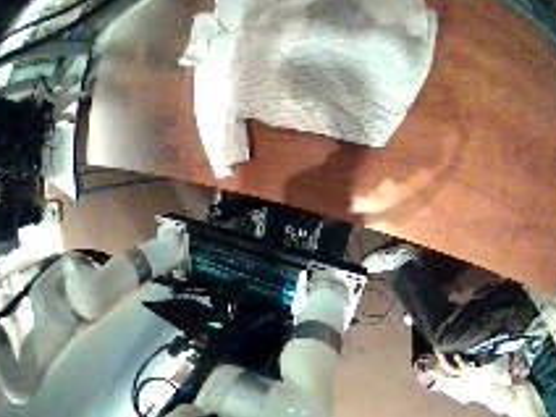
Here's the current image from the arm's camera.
I wonder if the spot at pixel (148,247) is further away from the camera than the spot at pixel (292,365).
=> Yep
Of the two, the spot at pixel (289,260) and the spot at pixel (177,208), which one is farther back? Reply in plain English.
=> Depth comparison of the spot at pixel (289,260) and the spot at pixel (177,208): the farther is the spot at pixel (177,208).
For this image, determine the depth of the spot at pixel (295,342). Use cm. Reply in plain English.
=> The estimated depth of the spot at pixel (295,342) from the camera is 25.3 centimetres.
Give me the range from the camera to the spot at pixel (376,90). Use cm. Reply in plain English.
=> The distance between the camera and the spot at pixel (376,90) comes out to 25.5 centimetres.
Need depth of the spot at pixel (266,389) from the camera. Use cm. Reply in plain English.
=> From the lens, the spot at pixel (266,389) is about 16.6 centimetres away.
